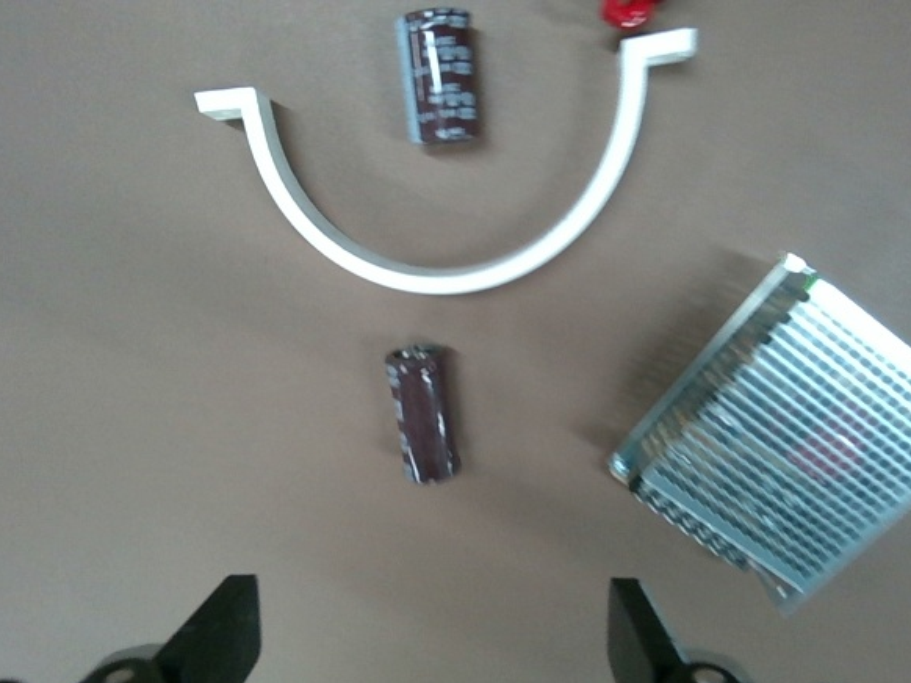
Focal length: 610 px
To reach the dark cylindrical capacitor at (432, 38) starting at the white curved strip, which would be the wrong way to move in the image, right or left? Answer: Right.
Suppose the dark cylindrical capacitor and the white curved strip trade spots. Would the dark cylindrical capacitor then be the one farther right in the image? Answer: Yes.
